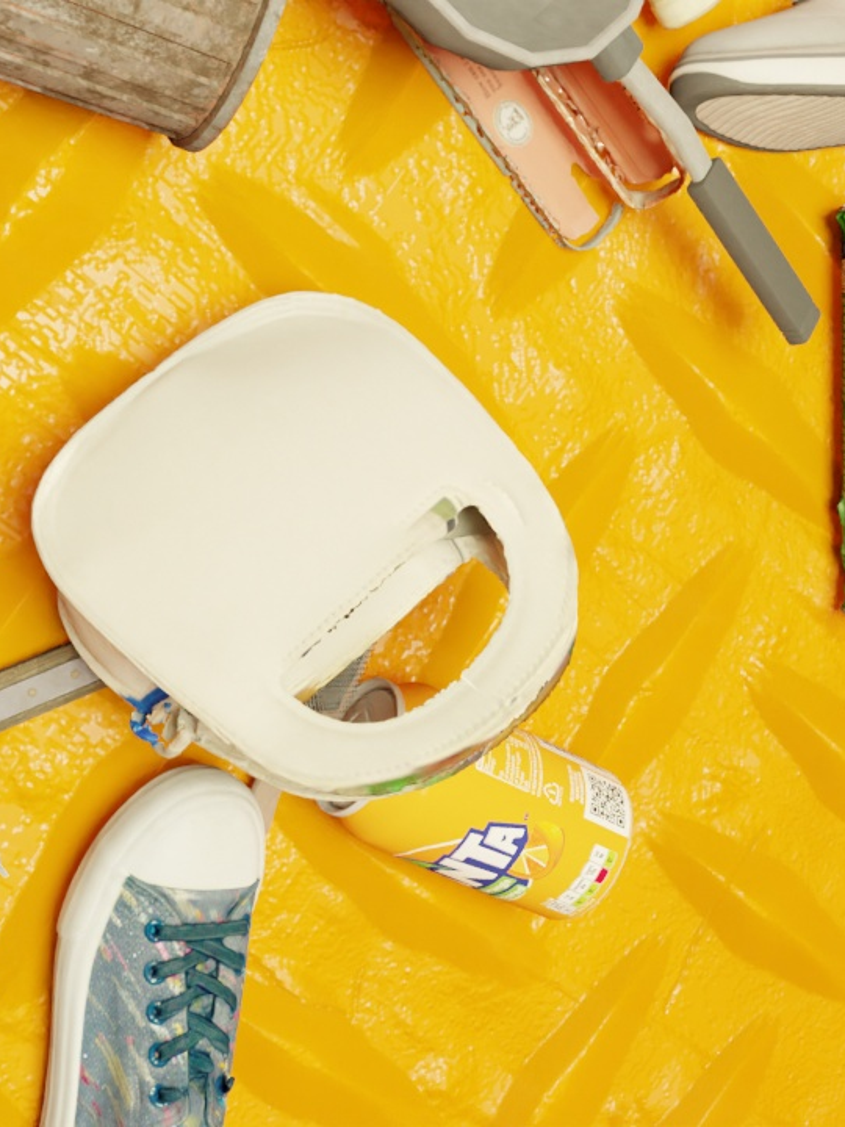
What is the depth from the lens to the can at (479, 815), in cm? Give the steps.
Opposite edges: (342, 716), (629, 848)
Real size across the line of sight ≈ 15.1 cm
Apparent size = √((629 - 342)² + (848 - 716)²) = 316 px
Focal length ≈ 1440 px
Depth = focal length × real size / apparent size = 1440 × 15.1 / 316 = 68.8 cm
